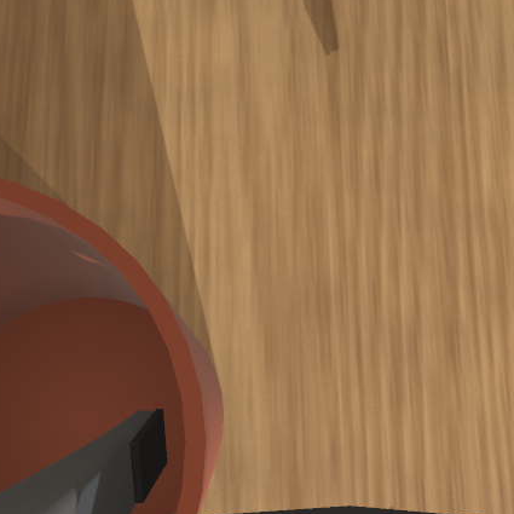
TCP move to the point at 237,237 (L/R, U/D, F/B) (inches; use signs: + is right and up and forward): [-1.6, 1.2, 3.5]
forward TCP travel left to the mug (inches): 2.4
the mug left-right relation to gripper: left
